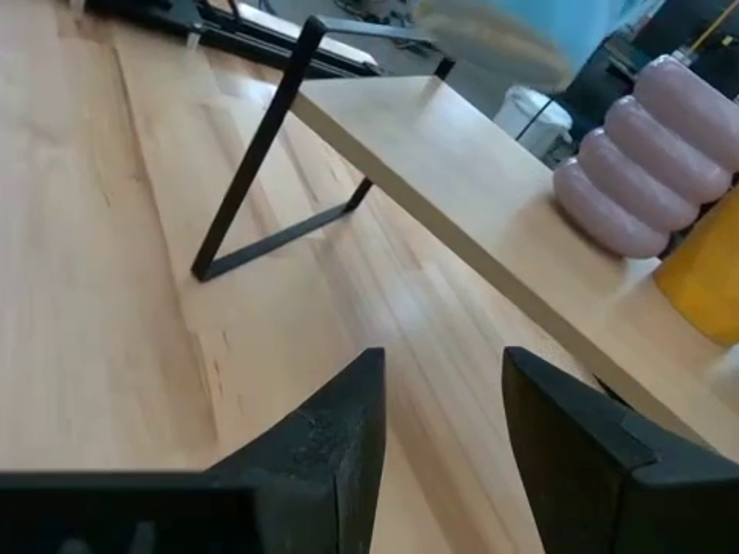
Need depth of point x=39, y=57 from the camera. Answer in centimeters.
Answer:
41.4cm.
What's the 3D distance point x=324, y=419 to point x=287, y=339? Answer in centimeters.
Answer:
26.8cm.
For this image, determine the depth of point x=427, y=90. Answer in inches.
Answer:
14.3in.
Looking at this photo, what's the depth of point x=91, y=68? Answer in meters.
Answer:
0.439m.
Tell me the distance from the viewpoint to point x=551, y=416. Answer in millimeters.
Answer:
77mm.
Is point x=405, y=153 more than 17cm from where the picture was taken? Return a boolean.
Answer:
True
